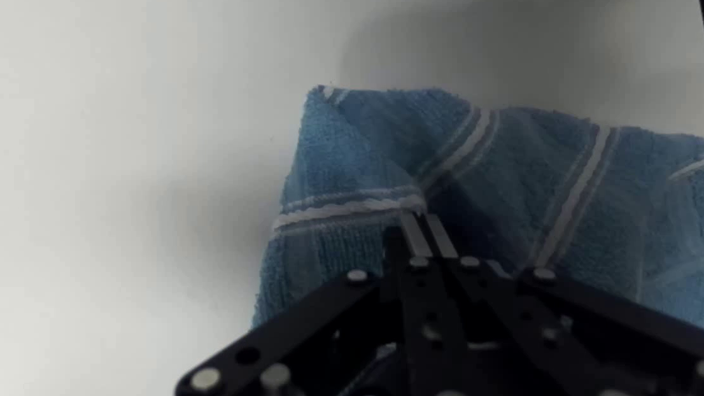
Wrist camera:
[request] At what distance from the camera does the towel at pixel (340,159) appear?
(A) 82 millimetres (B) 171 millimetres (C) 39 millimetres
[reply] (B)
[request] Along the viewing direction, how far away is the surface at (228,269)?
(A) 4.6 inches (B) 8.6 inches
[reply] (B)
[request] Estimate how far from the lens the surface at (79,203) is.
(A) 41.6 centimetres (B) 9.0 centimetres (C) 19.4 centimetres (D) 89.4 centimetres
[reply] (C)
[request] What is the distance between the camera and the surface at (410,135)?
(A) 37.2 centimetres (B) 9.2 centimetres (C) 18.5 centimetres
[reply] (C)
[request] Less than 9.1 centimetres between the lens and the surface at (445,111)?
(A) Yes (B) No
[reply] (B)
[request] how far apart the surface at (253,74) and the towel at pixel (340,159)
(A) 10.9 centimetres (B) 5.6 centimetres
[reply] (B)
